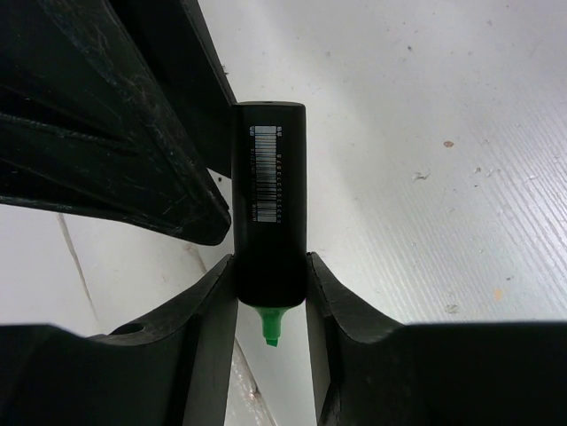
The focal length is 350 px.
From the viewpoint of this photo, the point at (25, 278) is 36.8 centimetres away.
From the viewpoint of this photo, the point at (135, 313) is 31.7 centimetres away.
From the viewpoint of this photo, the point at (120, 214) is 10.0 centimetres away.
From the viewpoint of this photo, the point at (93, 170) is 9.2 centimetres away.
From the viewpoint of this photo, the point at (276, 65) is 26.8 centimetres away.
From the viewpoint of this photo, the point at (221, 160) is 13.5 centimetres away.
